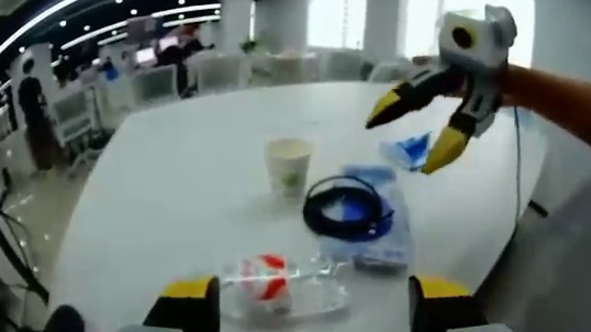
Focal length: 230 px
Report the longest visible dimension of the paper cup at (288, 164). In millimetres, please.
88 millimetres

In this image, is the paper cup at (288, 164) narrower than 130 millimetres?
yes

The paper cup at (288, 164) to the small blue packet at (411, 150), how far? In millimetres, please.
319 millimetres

